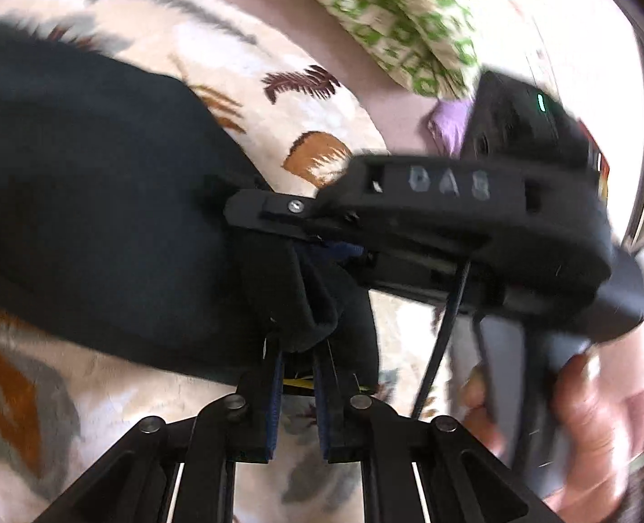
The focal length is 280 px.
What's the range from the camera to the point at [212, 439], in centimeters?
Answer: About 5.6 centimeters.
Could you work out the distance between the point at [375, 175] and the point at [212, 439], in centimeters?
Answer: About 8.5 centimeters.
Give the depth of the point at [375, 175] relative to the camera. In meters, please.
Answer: About 0.078 meters.
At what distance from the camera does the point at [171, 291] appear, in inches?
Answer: About 4.5 inches.
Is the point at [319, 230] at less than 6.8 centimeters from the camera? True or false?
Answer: False.
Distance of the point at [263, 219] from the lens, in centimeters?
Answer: About 12.2 centimeters.
